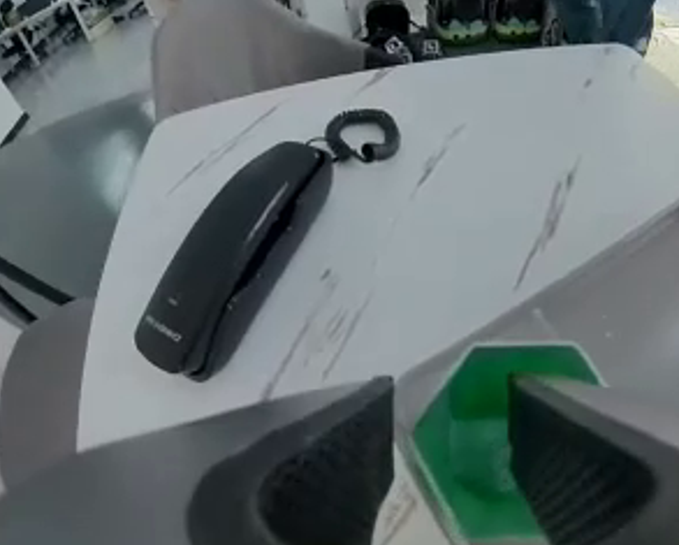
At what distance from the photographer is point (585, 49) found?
34.7 cm

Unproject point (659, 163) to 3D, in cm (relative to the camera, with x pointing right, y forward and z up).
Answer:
(31.1, 23.7, 9.9)

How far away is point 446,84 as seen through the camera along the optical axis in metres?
0.359

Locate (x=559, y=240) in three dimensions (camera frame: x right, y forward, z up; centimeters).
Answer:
(17.0, 23.6, 2.1)

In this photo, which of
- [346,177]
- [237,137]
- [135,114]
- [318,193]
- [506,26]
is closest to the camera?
[318,193]

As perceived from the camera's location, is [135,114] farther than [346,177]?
Yes

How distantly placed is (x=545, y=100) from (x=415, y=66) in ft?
0.573

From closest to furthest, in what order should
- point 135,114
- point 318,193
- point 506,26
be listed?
point 318,193 → point 506,26 → point 135,114

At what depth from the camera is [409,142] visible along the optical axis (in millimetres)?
324

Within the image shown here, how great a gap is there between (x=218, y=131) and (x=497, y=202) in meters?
0.325

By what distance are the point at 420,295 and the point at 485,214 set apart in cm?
9.0

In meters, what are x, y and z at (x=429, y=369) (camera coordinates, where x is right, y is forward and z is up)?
(0.051, 0.202, -0.059)

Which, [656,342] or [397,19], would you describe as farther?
[397,19]

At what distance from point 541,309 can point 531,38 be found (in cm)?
215.3

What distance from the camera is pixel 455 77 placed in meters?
0.362

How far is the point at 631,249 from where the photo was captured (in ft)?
0.662

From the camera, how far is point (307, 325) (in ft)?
0.853

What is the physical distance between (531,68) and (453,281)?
325 millimetres

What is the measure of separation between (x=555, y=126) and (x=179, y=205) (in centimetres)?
39.4

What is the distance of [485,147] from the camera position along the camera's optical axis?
299mm

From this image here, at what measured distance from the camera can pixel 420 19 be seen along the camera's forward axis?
171.5 centimetres

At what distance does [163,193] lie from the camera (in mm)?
366

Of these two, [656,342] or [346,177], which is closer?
[656,342]
